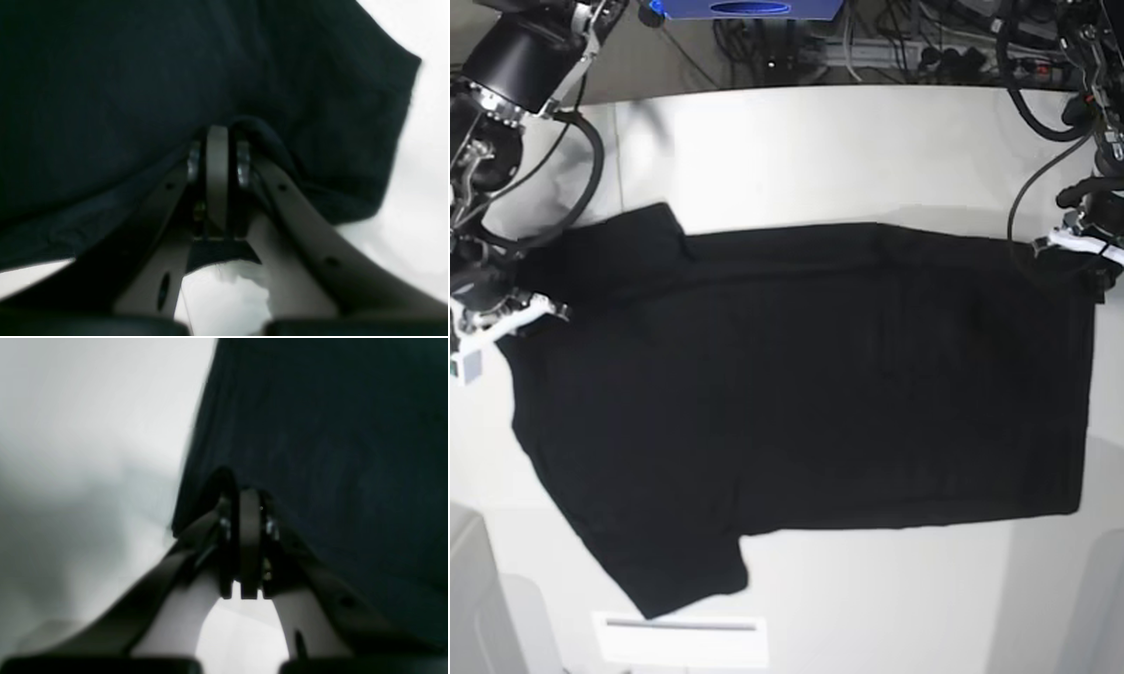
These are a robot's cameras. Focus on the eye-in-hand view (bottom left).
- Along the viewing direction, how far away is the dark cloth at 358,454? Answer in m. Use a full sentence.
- Seen from the camera, the dark cloth at 358,454 lies at a depth of 0.205 metres.
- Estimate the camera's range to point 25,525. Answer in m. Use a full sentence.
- From where the picture was taken, point 25,525 is about 0.191 metres away.
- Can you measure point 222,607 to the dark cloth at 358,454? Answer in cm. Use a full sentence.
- The Euclidean distance from point 222,607 to the dark cloth at 358,454 measures 16.4 centimetres.
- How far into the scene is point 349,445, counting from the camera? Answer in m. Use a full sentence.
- The depth of point 349,445 is 0.208 metres.
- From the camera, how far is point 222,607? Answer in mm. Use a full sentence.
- From where the picture was taken, point 222,607 is about 178 millimetres away.
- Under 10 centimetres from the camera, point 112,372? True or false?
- false
